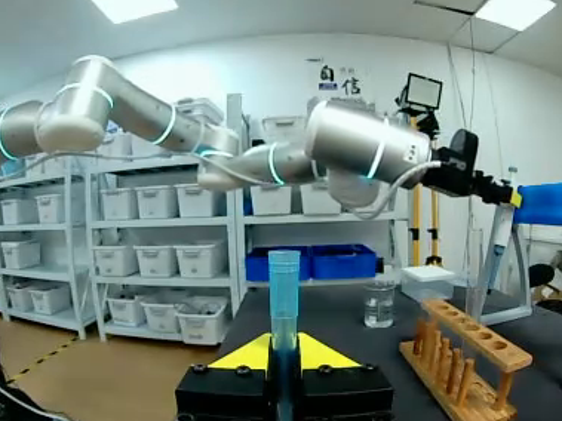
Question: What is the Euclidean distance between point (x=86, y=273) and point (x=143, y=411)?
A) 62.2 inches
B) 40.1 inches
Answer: A) 62.2 inches

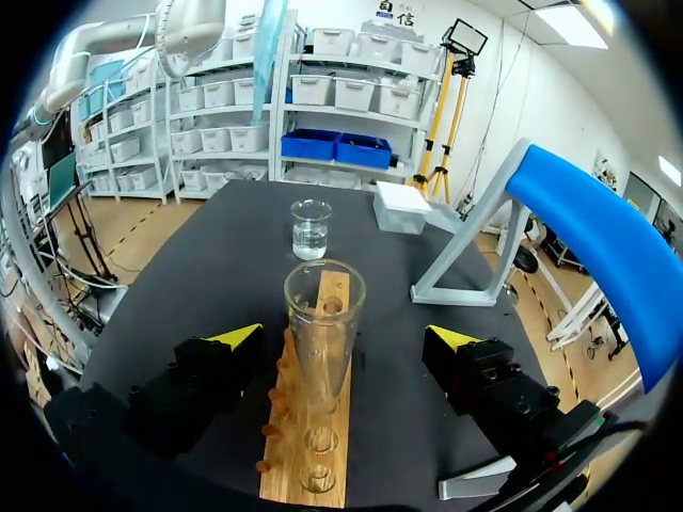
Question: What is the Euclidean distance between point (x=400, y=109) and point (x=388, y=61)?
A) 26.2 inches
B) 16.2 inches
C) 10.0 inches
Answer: B) 16.2 inches

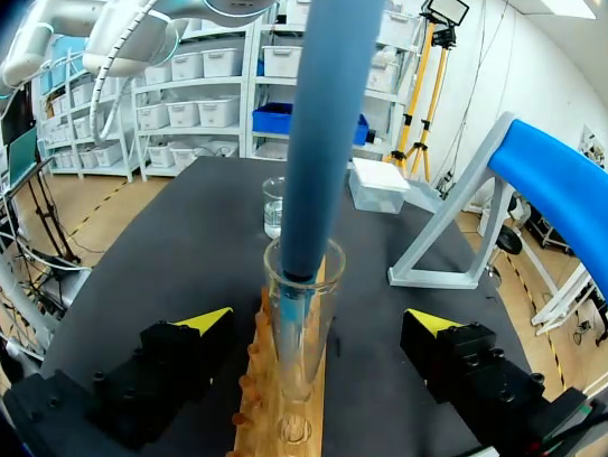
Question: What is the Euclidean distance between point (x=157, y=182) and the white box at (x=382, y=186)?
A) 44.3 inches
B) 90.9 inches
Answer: B) 90.9 inches

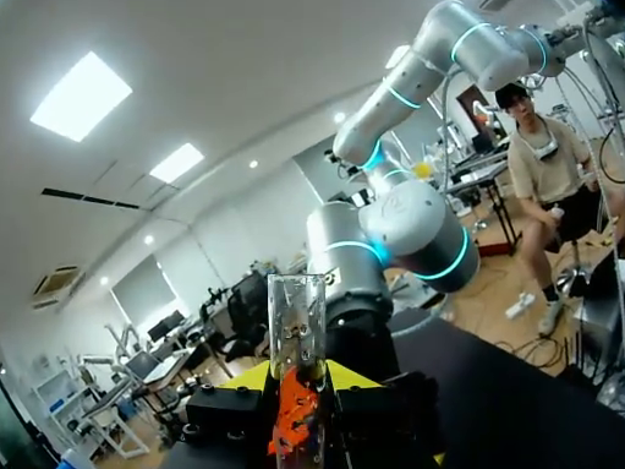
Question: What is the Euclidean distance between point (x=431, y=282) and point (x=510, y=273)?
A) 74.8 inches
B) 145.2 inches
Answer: A) 74.8 inches

